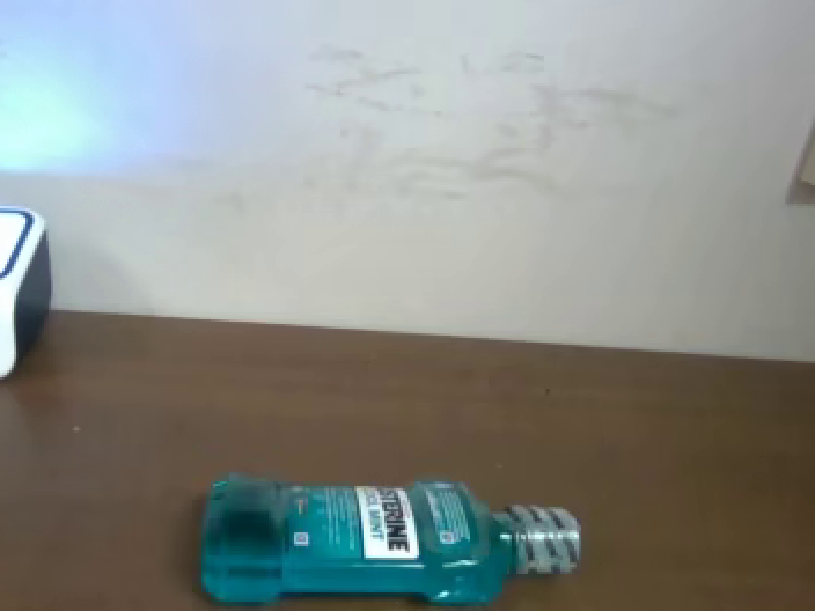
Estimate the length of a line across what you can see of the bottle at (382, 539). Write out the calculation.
Actual size: about 17.4 cm
Edge pixels: (204, 539), (579, 539)
Size in the image = 579 - 204 = 375 px
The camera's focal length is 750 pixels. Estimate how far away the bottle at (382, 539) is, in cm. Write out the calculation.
Distance = focal length * actual size / size in the image = 750 * 17.4 / 375 = 34.8 cm
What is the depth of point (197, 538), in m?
0.383
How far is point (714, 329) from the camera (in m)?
0.611
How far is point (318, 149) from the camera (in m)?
0.562
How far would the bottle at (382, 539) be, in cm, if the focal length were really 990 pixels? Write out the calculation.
Distance = focal length * actual size / size in the image = 990 * 17.4 / 375 = 45.9 cm
